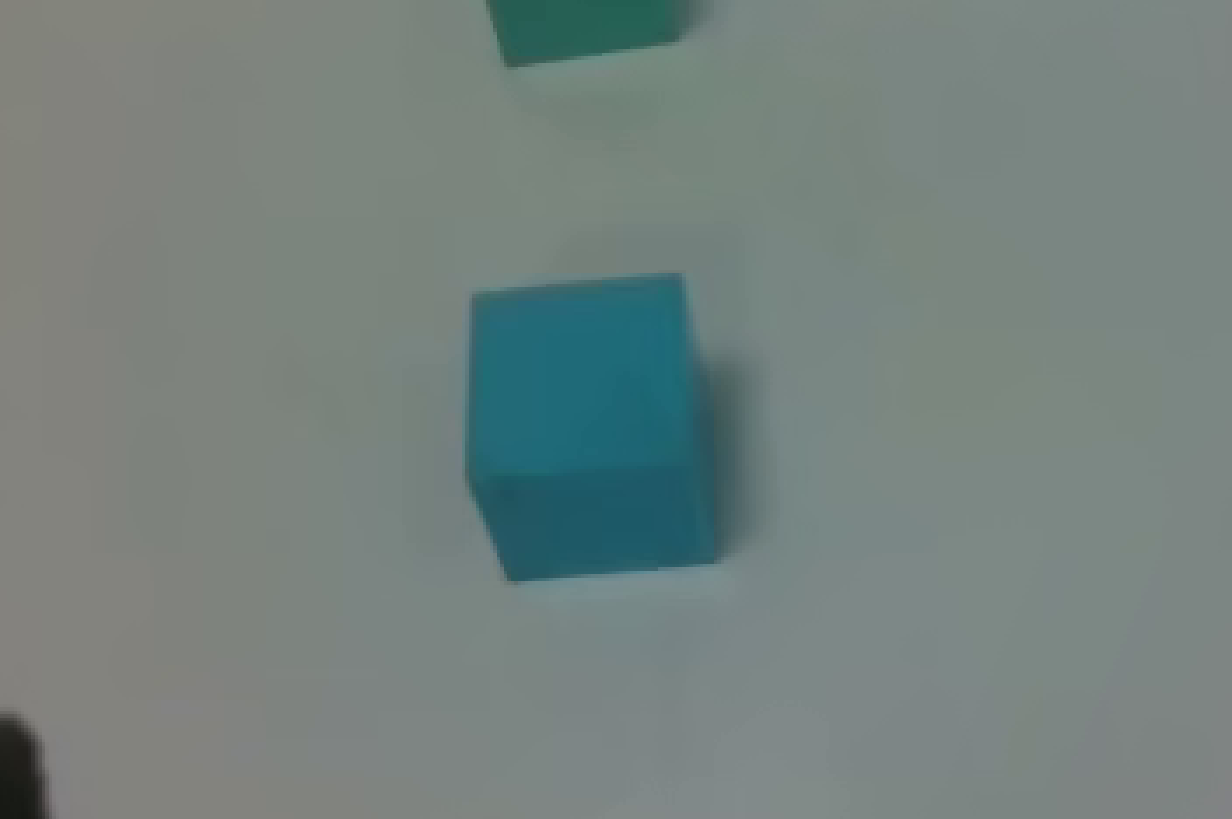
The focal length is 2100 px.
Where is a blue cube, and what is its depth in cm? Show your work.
Position in the image: (586, 421)
Endpoints: (569, 284), (598, 573)
Apparent size = sqrt((598 - 569)^2 + (573 - 284)^2) = 290 px
Actual size: about 5.4 cm
Distance from the camera = focal length * actual size / apparent size = 2100 * 5.4 / 290 = 39.1 cm
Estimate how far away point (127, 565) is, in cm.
40.6
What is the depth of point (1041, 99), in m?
0.467
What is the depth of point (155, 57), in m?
0.494
